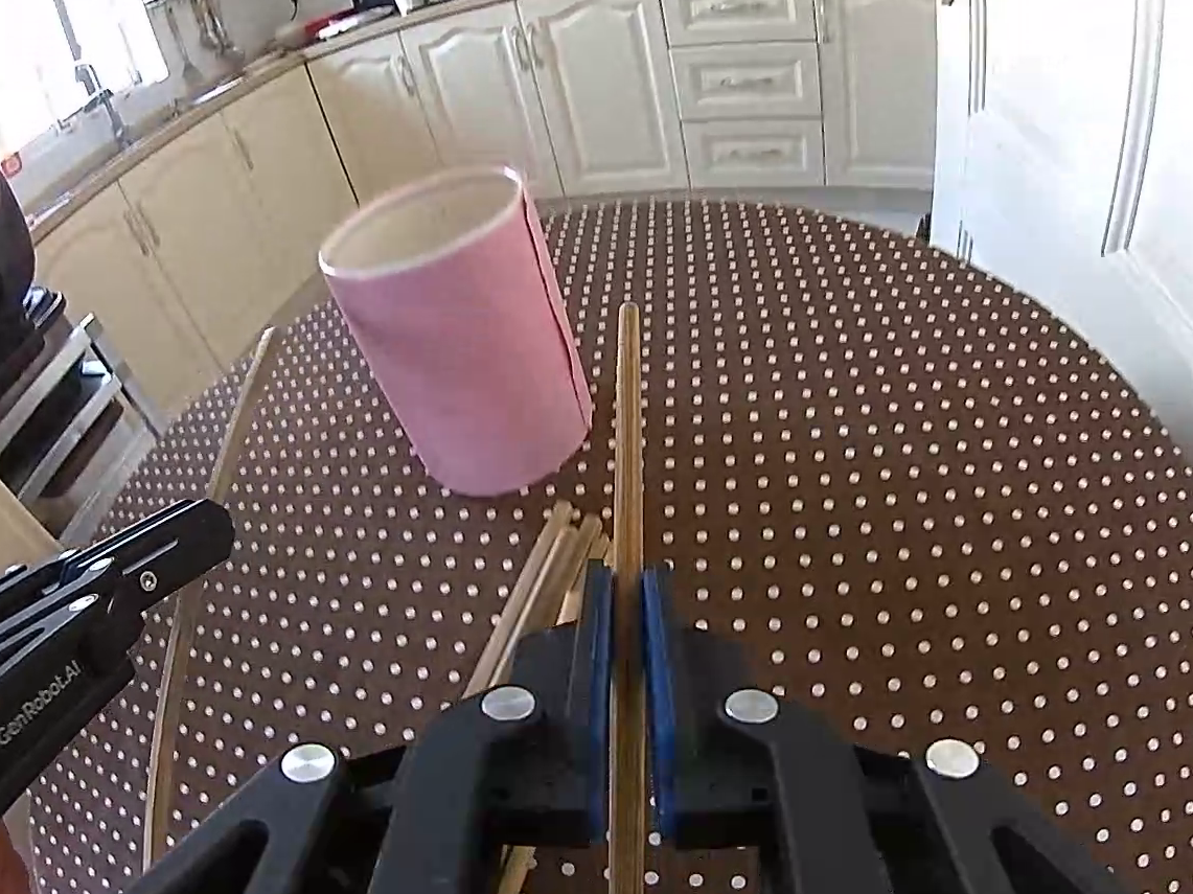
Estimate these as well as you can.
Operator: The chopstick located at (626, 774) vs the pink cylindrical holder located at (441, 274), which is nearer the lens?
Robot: the chopstick
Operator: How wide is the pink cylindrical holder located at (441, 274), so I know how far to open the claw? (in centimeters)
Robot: 7.6 centimeters
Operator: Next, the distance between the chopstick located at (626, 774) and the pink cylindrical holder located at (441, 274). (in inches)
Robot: 6.0 inches
